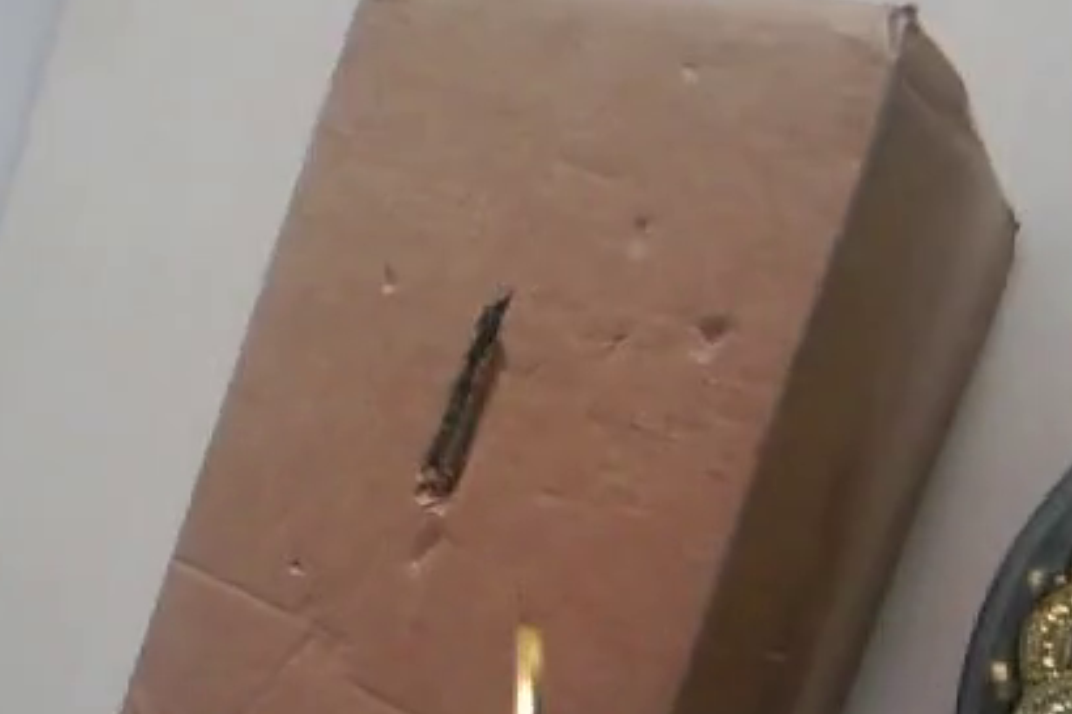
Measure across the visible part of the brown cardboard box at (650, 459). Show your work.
True size: about 16.4 cm
Edge pixels: (252, 323), (898, 544)
Size in the image = sqrt((898 - 252)^2 + (544 - 323)^2) = 683 px
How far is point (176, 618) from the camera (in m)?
0.304
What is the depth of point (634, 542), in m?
0.244
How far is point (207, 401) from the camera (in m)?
0.463
